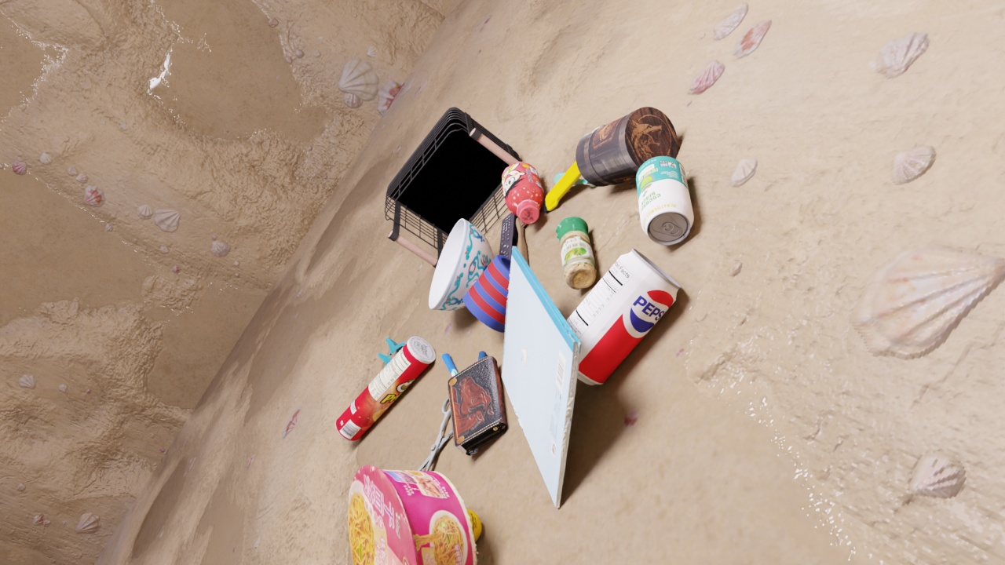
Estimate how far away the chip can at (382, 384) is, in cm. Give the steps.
Edges: (427, 342), (339, 434)
True span across the line of sight ≈ 20.7 cm
Span in pixels = √((427 - 339)² + (434 - 342)²) = 127 px
Focal length ≈ 720 px
Depth = focal length · true span / span in pixels = 720 · 20.7 / 127 = 117.4 cm
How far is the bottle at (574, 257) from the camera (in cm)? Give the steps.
Edges: (569, 216), (583, 289)
True span across the line of sight ≈ 9.3 cm
Span in pixels = √((583 - 569)² + (289 - 216)²) = 74 px
Depth = focal length · true span / span in pixels = 720 · 9.3 / 74 = 90.5 cm
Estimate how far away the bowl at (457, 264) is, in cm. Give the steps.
Edges: (475, 226), (430, 309)
True span across the line of sight ≈ 14.3 cm
Span in pixels = √((475 - 430)² + (309 - 226)²) = 94 px
Depth = focal length · true span / span in pixels = 720 · 14.3 / 94 = 109.5 cm
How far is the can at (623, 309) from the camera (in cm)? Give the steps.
Edges: (668, 275), (578, 379)
True span across the line of sight ≈ 13.9 cm
Span in pixels = √((668 - 578)² + (379 - 275)²) = 138 px
Depth = focal length · true span / span in pixels = 720 · 13.9 / 138 = 72.5 cm
